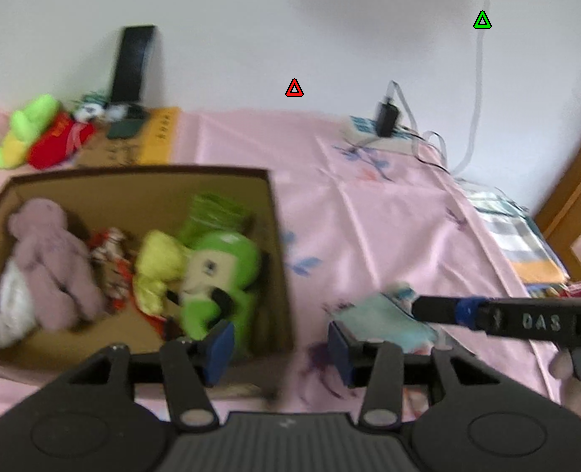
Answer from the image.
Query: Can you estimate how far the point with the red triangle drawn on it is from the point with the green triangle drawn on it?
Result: distance from the point with the green triangle drawn on it to the point with the red triangle drawn on it is roughly 54.4 centimeters
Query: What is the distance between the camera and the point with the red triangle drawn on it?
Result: The camera depth at the point with the red triangle drawn on it is 65.1 centimeters.
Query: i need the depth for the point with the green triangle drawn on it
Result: Along the camera's viewing axis, the point with the green triangle drawn on it is 54.3 centimeters out.
